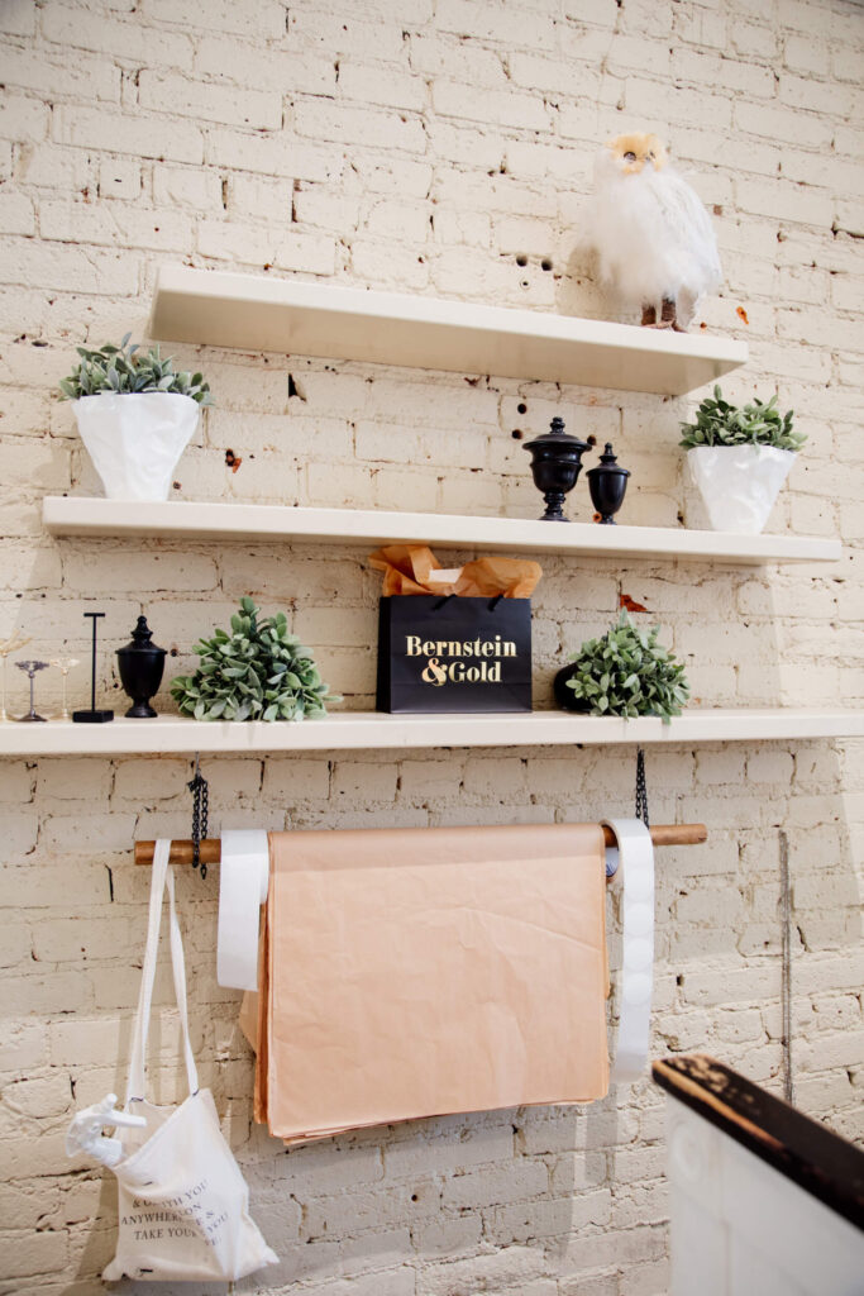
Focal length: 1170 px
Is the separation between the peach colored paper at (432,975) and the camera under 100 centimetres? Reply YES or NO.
NO
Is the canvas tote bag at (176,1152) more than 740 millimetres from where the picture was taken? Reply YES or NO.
YES
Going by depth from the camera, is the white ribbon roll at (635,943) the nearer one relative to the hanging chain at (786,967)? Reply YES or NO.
YES
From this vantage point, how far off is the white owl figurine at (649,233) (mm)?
1939 millimetres
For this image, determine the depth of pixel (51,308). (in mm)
1846 millimetres
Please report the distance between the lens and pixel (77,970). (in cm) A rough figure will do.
185 centimetres
